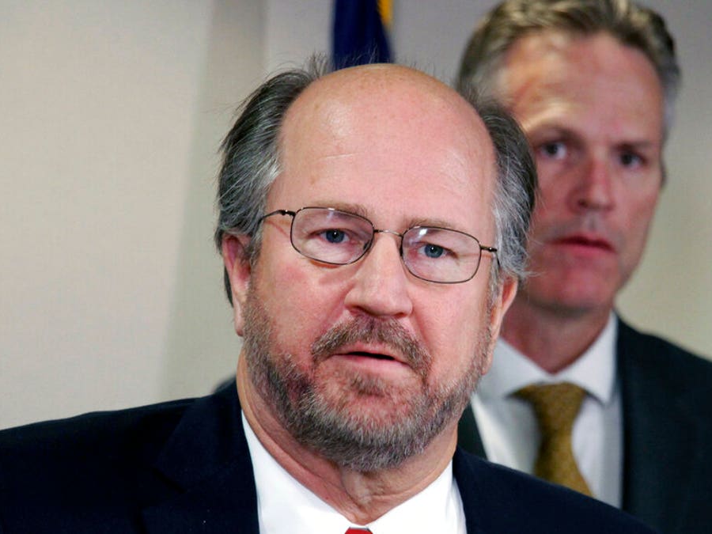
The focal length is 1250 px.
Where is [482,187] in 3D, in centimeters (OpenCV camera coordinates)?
(21, -13, 203)

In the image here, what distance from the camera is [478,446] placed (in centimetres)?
273

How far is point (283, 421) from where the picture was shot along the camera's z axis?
6.28ft

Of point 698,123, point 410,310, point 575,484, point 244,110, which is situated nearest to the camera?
point 410,310

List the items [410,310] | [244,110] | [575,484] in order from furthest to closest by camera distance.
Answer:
[575,484] > [244,110] > [410,310]

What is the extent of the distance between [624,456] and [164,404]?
1.21 metres

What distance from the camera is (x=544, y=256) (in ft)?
9.54

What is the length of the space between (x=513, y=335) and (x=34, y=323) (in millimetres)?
1104

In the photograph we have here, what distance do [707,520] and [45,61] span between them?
1.82m

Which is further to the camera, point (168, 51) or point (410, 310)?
point (168, 51)

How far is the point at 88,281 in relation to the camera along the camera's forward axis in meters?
2.91

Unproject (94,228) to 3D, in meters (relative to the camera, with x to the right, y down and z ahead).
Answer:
(-0.61, -0.09, 2.93)

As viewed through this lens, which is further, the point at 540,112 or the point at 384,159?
the point at 540,112

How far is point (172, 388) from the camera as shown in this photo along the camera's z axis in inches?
123

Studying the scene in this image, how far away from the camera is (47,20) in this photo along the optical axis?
288cm

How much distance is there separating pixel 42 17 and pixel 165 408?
1.20 m

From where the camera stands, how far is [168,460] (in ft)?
6.25

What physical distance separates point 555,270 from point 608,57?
1.85ft

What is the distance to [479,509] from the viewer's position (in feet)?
6.80

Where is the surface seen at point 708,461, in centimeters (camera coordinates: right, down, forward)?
(81, 45, 285)

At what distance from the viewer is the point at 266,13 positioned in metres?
3.36

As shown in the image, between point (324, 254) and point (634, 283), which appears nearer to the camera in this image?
point (324, 254)

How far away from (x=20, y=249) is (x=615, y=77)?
1.46m
